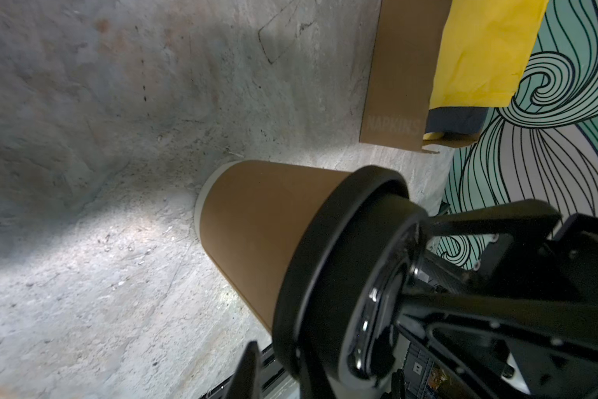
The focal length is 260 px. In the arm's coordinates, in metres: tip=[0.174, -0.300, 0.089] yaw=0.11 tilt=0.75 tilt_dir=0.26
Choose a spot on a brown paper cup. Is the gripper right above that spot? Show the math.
Brown paper cup: pixel (260, 201)
Where the gripper would land: (173, 257)
Offset right in the picture ≈ 0.020 m
Offset up in the picture ≈ 0.042 m
Picture right, in the arm's axes = (cos(yaw), sin(yaw)) = (cos(0.11), sin(0.11)) = (0.994, 0.110)
Picture up, in the arm's axes = (-sin(yaw), cos(yaw)) = (-0.110, 0.994)
Move = offset right × picture right + offset up × picture up = 0.020 × (0.994, 0.110) + 0.042 × (-0.110, 0.994) = (0.015, 0.044) m
New position = tip + move = (0.174, -0.300) + (0.015, 0.044) = (0.189, -0.256) m
Length of the move = √(0.015² + 0.044²) = 0.046 m
Lined up (within 0.02 m)? 0.046 ≥ 0.02, so no
